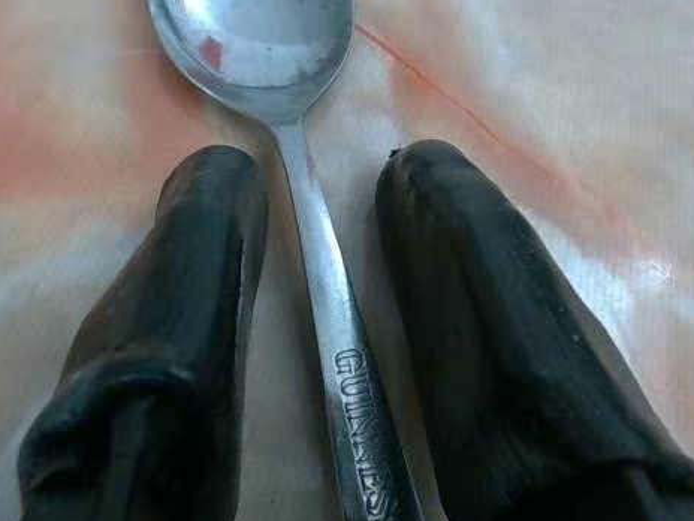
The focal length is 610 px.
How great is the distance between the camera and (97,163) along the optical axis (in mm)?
105

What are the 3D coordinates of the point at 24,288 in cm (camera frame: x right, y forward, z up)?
(-5.1, 9.2, -0.4)

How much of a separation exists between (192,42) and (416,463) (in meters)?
0.092

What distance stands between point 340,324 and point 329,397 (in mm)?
11

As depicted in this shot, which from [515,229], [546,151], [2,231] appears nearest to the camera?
[515,229]

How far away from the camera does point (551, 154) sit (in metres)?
0.118

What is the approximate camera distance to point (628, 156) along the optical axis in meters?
0.119

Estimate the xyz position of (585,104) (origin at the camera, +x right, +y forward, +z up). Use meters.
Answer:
(0.048, 0.125, 0.032)

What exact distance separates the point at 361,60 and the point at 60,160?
6.7 cm

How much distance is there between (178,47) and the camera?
0.403ft

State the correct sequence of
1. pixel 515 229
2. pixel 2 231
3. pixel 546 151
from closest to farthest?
pixel 515 229
pixel 2 231
pixel 546 151

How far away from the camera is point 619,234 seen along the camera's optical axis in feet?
0.362

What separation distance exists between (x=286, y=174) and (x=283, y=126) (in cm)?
1.1

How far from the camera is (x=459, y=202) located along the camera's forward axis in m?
0.078

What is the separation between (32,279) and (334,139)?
0.062m

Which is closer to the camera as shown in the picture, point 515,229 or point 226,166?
point 515,229

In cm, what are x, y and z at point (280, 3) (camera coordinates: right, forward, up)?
(-1.4, 12.5, 5.4)

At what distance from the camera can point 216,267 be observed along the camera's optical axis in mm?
72

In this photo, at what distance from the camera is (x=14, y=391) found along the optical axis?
0.277ft

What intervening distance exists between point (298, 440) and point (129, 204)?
49mm

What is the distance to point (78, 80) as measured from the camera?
113mm

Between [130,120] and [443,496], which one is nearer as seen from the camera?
[443,496]
